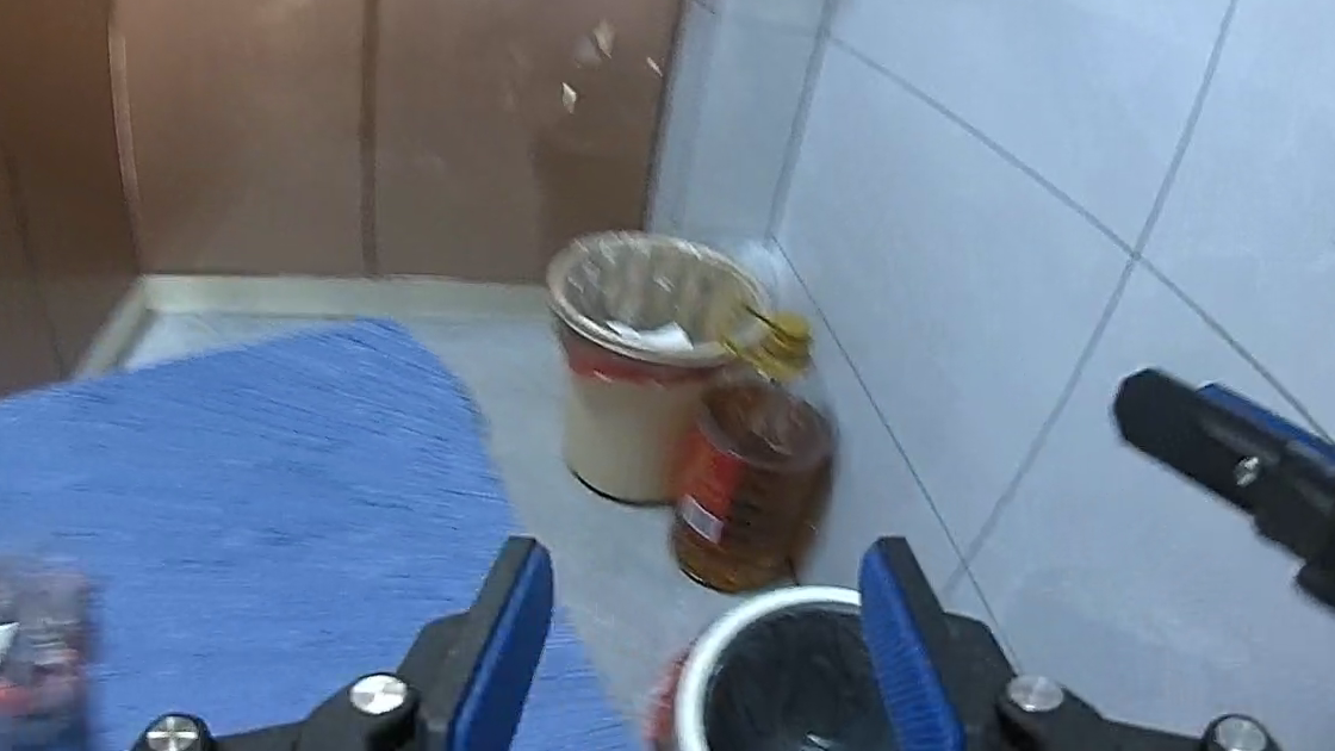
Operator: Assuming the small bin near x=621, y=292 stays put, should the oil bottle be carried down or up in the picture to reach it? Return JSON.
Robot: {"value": "up"}
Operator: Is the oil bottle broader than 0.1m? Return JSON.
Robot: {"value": true}
